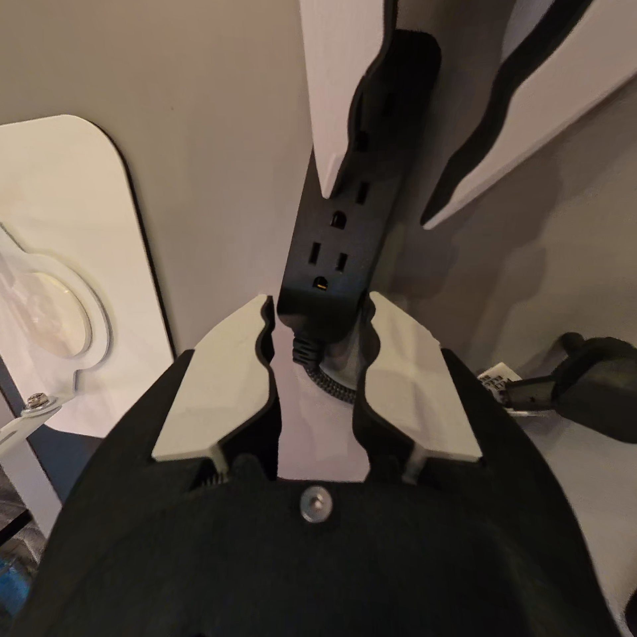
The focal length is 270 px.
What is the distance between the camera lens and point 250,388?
7.6 cm

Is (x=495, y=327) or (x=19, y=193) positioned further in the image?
(x=19, y=193)

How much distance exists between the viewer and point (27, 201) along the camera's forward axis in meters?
0.166

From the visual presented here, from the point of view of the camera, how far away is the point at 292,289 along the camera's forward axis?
12.6 centimetres

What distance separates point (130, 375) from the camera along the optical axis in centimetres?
20.0

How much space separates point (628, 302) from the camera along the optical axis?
4.79 inches

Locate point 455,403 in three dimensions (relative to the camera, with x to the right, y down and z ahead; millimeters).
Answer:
(37, 23, 72)

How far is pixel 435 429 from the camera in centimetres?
6.6

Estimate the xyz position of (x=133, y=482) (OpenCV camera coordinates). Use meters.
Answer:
(-0.038, 0.034, 0.056)

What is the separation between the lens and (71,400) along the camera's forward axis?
224mm

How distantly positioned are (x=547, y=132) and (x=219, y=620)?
11.9 centimetres

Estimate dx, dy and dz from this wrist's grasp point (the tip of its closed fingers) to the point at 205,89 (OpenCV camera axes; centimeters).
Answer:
(-5.4, -9.9, -1.4)

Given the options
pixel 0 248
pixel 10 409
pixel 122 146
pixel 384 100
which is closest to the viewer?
pixel 384 100

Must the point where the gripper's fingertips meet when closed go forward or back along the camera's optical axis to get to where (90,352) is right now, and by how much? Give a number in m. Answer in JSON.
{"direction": "forward", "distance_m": 0.051}

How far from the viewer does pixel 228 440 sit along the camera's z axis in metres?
0.063

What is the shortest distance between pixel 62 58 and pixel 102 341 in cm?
15.9

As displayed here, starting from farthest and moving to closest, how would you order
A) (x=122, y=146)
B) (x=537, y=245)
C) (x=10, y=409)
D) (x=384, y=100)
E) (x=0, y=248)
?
(x=10, y=409) → (x=0, y=248) → (x=122, y=146) → (x=537, y=245) → (x=384, y=100)

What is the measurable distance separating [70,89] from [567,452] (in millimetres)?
336

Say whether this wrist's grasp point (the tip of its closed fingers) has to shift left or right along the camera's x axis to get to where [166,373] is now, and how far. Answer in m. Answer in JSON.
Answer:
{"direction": "left", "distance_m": 0.047}

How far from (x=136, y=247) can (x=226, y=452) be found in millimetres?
152

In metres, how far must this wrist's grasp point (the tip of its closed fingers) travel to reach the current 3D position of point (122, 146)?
0.136

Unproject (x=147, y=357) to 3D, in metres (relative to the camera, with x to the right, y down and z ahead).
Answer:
(-0.122, 0.028, 0.190)

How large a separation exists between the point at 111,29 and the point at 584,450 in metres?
0.326

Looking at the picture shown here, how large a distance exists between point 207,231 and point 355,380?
124 millimetres

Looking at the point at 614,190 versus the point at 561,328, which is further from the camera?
the point at 561,328

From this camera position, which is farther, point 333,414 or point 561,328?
point 333,414

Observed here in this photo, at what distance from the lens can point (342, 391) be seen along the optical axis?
0.515ft
